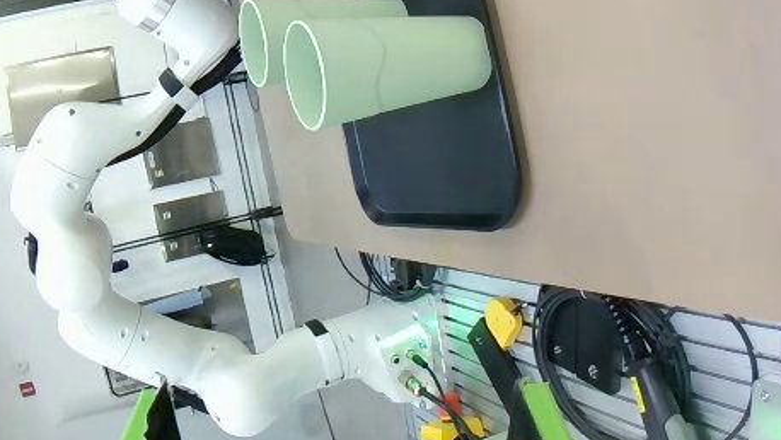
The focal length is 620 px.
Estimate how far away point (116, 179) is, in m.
4.120
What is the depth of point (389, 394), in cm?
104.2
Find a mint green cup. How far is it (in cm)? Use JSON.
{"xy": [352, 70], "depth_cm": 43.8}
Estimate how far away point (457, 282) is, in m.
0.923
